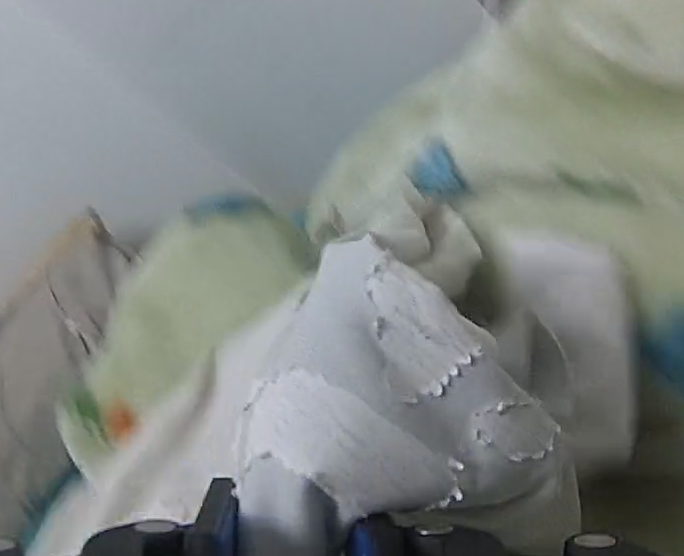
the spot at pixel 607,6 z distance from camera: 253 mm
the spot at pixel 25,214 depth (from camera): 1295 mm
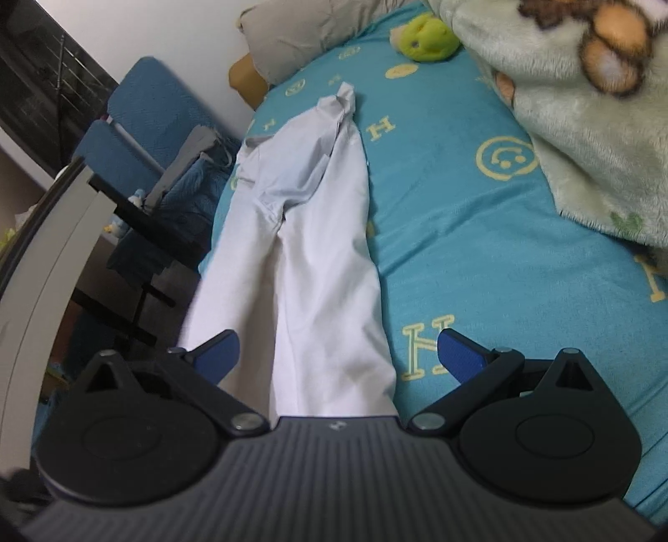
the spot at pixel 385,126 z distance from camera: 428 mm
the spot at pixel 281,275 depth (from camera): 346 mm
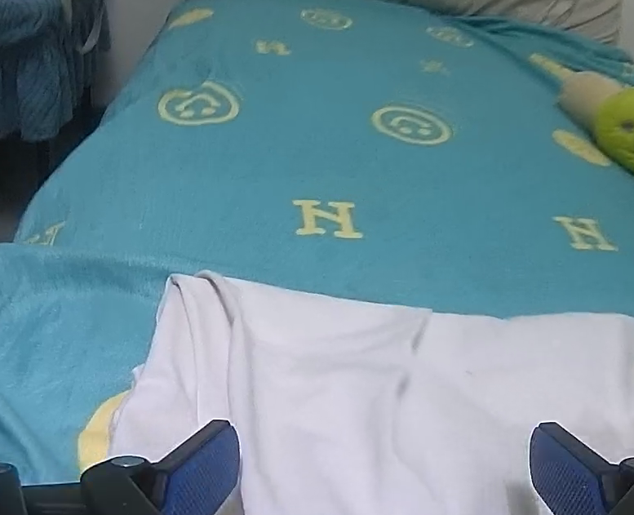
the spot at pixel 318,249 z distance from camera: 389 mm
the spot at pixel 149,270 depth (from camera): 330 mm
